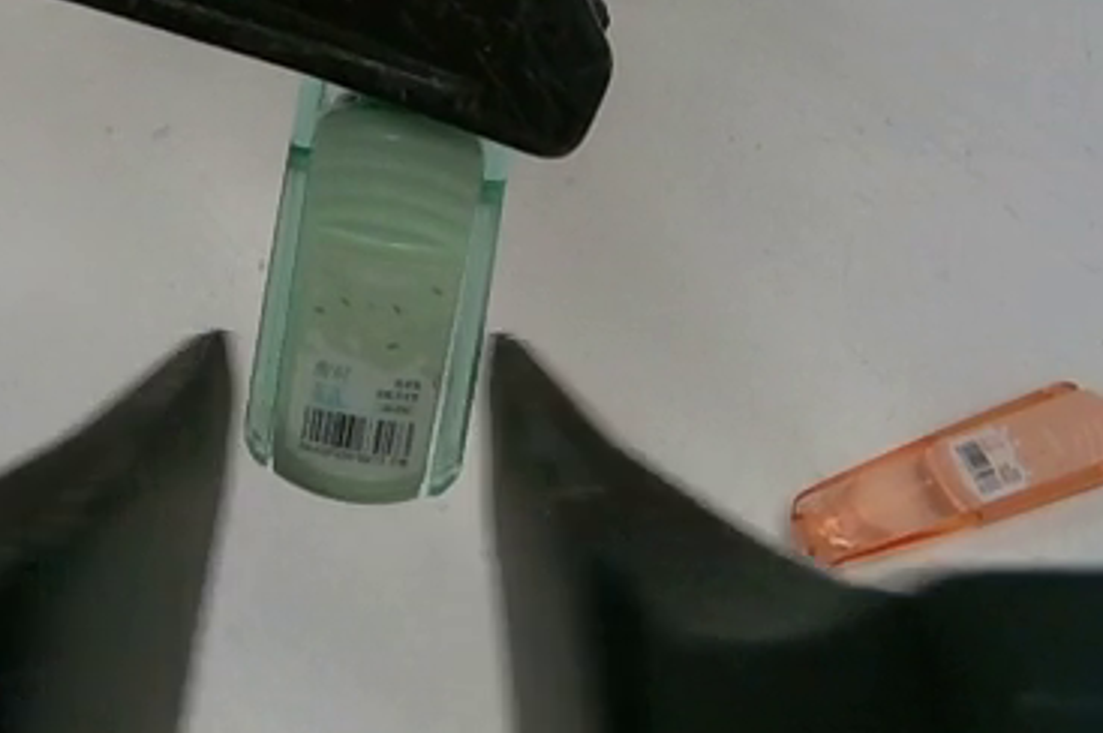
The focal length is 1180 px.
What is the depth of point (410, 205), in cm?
12.7
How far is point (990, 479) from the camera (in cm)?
29.1
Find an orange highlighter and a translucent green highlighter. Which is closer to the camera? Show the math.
Orange highlighter: at (1056, 443), depth ≈ 29.4 cm
Translucent green highlighter: at (389, 205), depth ≈ 12.7 cm
Compare the depths: 12.7 < 29.4
Answer: translucent green highlighter
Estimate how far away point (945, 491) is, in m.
0.29
